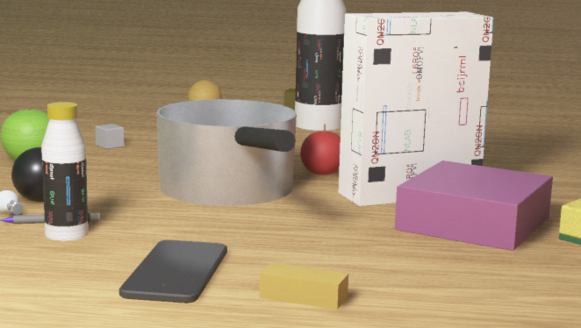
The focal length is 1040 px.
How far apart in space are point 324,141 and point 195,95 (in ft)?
1.394

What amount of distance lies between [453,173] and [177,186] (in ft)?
1.058

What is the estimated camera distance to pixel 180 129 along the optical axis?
120.3cm

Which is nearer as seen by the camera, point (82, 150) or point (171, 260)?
point (171, 260)

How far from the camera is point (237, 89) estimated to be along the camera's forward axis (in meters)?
1.961

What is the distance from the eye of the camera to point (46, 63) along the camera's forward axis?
2212 mm

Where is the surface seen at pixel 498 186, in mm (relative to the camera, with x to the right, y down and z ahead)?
(228, 24, 1131)

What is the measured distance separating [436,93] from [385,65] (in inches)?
3.05

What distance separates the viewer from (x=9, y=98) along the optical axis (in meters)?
1.820

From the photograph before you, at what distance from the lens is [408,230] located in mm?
1127

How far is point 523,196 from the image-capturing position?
3.593 ft

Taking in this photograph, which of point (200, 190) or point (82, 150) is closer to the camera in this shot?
point (82, 150)

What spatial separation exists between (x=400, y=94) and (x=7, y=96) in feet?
2.921

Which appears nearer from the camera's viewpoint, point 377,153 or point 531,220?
point 531,220

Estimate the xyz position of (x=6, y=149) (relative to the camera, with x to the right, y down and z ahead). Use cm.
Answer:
(-37.2, -1.9, 136.3)

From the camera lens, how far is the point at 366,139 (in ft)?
3.943

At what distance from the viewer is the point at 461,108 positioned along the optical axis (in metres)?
1.239
